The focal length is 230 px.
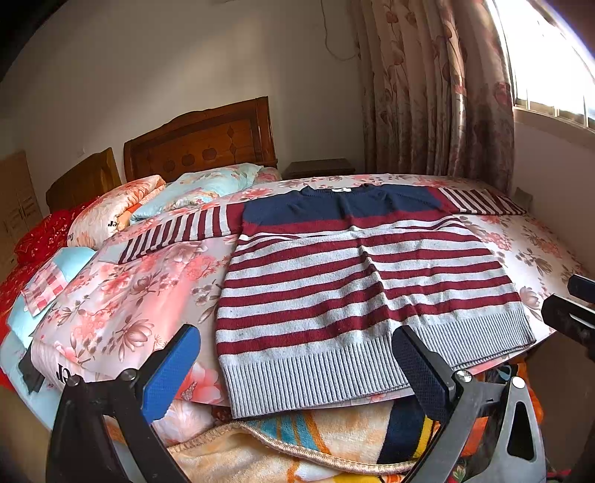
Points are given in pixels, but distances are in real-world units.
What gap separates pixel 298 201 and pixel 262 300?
291mm

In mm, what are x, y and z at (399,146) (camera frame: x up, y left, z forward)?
(610, -565, 1047)

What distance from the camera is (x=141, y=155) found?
165.9cm

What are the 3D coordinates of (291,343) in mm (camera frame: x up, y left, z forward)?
(-82, 4, 212)

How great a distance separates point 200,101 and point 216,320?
2.046 m

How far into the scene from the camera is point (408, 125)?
0.899 metres

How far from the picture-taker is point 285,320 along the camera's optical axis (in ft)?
0.775

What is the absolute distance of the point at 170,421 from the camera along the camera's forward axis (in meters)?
0.151

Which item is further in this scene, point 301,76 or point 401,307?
point 301,76

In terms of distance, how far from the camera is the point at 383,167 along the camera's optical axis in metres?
1.362

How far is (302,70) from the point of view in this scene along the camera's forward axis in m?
1.381

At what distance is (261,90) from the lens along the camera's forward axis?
1.487 meters

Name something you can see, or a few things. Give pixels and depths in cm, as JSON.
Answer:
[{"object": "wooden headboard", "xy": [201, 141], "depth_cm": 163.0}, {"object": "small knitted sweater", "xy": [353, 282], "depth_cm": 25.3}]

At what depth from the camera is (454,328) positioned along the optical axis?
188 millimetres

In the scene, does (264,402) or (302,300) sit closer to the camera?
(264,402)

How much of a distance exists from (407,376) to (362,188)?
1.628 ft

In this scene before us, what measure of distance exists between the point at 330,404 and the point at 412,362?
0.107m

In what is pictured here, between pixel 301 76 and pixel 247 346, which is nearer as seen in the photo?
pixel 247 346
